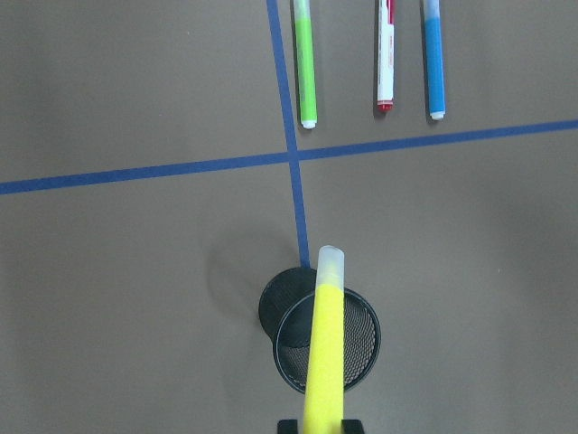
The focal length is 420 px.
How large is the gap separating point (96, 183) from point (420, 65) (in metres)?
0.341

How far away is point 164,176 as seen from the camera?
1.273 feet

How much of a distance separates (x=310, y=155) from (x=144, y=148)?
0.514ft

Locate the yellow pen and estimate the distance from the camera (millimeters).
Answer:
(325,353), 186 millimeters

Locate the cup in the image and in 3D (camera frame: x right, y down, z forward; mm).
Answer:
(361, 348), at (63, 113, 365)

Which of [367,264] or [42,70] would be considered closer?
[42,70]

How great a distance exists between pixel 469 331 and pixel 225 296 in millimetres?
281

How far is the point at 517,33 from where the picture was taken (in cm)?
46.1

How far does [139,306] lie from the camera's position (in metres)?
0.392

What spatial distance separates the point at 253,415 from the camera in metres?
0.427

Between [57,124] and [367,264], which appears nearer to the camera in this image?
[57,124]

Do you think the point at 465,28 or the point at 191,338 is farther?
the point at 465,28

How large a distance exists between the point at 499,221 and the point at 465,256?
0.058 m

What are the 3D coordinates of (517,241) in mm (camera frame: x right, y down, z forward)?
(263, 27, 483)

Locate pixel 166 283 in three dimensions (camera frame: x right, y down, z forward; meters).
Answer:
(-0.116, 0.061, 0.396)

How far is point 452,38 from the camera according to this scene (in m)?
0.443

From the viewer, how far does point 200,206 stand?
398 mm

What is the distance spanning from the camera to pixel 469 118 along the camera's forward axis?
456mm

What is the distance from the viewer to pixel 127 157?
0.379 m
